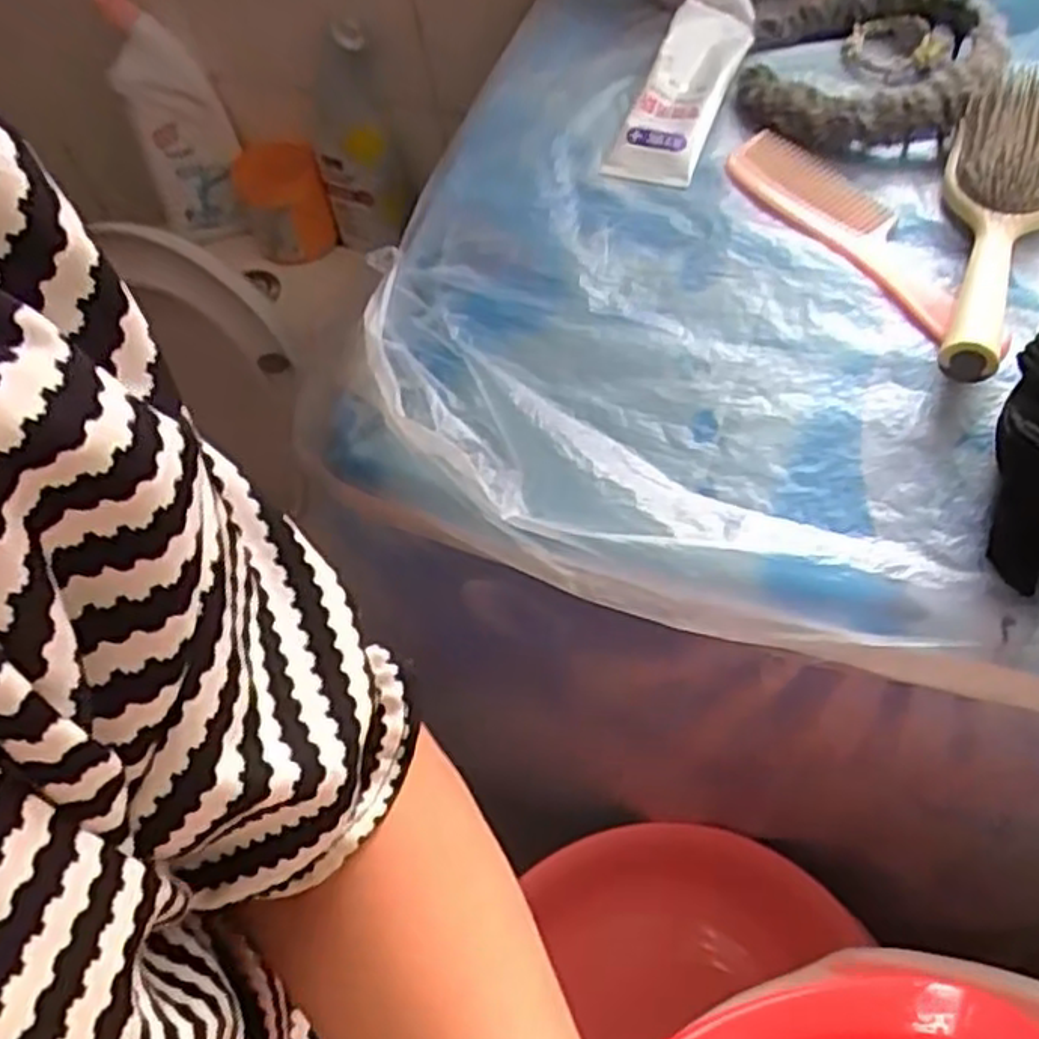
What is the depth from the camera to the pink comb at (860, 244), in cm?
53.4
